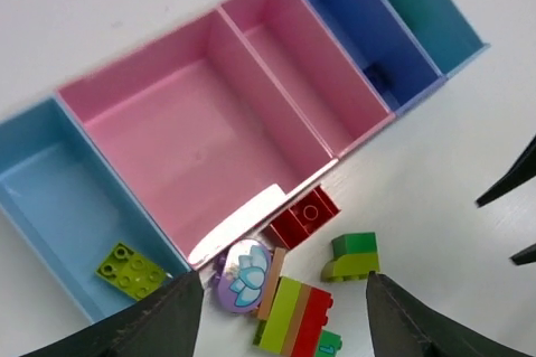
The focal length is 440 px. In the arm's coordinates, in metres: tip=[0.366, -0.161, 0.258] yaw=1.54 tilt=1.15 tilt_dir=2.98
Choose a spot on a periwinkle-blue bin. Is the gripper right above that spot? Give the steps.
Periwinkle-blue bin: pixel (35, 162)
Going straight down, the gripper lands at: (218, 320)
Gap right in the picture ≈ -0.158 m
Gap up in the picture ≈ 0.127 m
Picture right, in the arm's axes = (cos(yaw), sin(yaw)) = (cos(1.54), sin(1.54)) = (0.031, 1.000)
Picture up, in the arm's axes = (-sin(yaw), cos(yaw)) = (-1.000, 0.031)
Move = gap right × picture right + gap up × picture up = -0.158 × (0.031, 1.000) + 0.127 × (-1.000, 0.031) = (-0.132, -0.154) m
Goal = tip + move = (0.366, -0.161) + (-0.132, -0.154) = (0.234, -0.315) m
Length of the move = √((-0.132)² + (-0.154)²) = 0.203 m
Lined up (within 0.02 m)? 0.203 ≥ 0.02, so no
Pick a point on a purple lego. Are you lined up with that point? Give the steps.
Purple lego: pixel (244, 274)
Going straight down, the gripper lands at: (218, 320)
Gap right in the picture ≈ 0.018 m
Gap up in the picture ≈ 0.036 m
Picture right, in the arm's axes = (cos(yaw), sin(yaw)) = (cos(1.54), sin(1.54)) = (0.031, 1.000)
Picture up, in the arm's axes = (-sin(yaw), cos(yaw)) = (-1.000, 0.031)
Move = gap right × picture right + gap up × picture up = 0.018 × (0.031, 1.000) + 0.036 × (-1.000, 0.031) = (-0.035, 0.019) m
Goal = tip + move = (0.366, -0.161) + (-0.035, 0.019) = (0.331, -0.142) m
Length of the move = √((-0.035)² + 0.019²) = 0.040 m
Lined up (within 0.02 m)? 0.040 ≥ 0.02, so no
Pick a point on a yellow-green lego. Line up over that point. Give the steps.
Yellow-green lego: pixel (137, 276)
Going straight down, the gripper lands at: (218, 320)
Gap right in the picture ≈ -0.068 m
Gap up in the picture ≈ 0.033 m
Picture right, in the arm's axes = (cos(yaw), sin(yaw)) = (cos(1.54), sin(1.54)) = (0.031, 1.000)
Picture up, in the arm's axes = (-sin(yaw), cos(yaw)) = (-1.000, 0.031)
Move = gap right × picture right + gap up × picture up = -0.068 × (0.031, 1.000) + 0.033 × (-1.000, 0.031) = (-0.035, -0.067) m
Goal = tip + move = (0.366, -0.161) + (-0.035, -0.067) = (0.331, -0.228) m
Length of the move = √((-0.035)² + (-0.067)²) = 0.076 m
Lined up before the move (within 0.02 m)? 0.076 ≥ 0.02, so no
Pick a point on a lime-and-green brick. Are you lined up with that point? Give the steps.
Lime-and-green brick: pixel (356, 243)
Going straight down, the gripper lands at: (218, 320)
Gap right in the picture ≈ 0.121 m
Gap up in the picture ≈ 0.069 m
Picture right, in the arm's axes = (cos(yaw), sin(yaw)) = (cos(1.54), sin(1.54)) = (0.031, 1.000)
Picture up, in the arm's axes = (-sin(yaw), cos(yaw)) = (-1.000, 0.031)
Move = gap right × picture right + gap up × picture up = 0.121 × (0.031, 1.000) + 0.069 × (-1.000, 0.031) = (-0.065, 0.123) m
Goal = tip + move = (0.366, -0.161) + (-0.065, 0.123) = (0.301, -0.038) m
Length of the move = √((-0.065)² + 0.123²) = 0.139 m
Lined up (within 0.02 m)? 0.139 ≥ 0.02, so no
